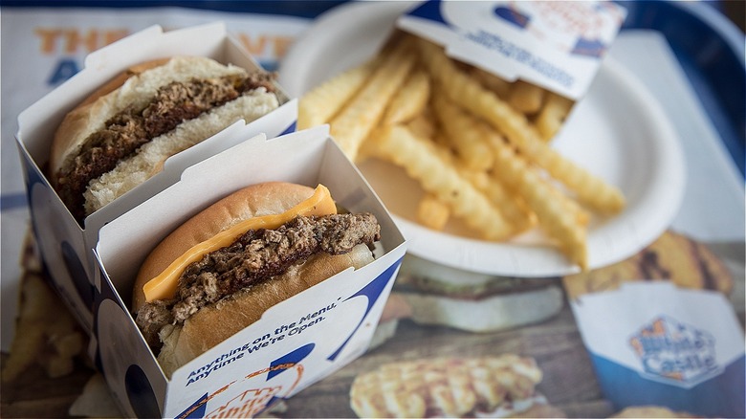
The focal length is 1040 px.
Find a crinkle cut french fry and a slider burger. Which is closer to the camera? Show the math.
Crinkle cut french fry: pixel (517, 132), depth ≈ 35.9 cm
Slider burger: pixel (243, 264), depth ≈ 26.0 cm
Depths: 26.0 < 35.9
Closer to the camera: slider burger
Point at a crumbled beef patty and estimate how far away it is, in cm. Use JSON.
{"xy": [254, 264], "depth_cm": 25.9}
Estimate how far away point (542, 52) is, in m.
0.369
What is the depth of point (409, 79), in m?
0.378
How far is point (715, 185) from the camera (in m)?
0.416
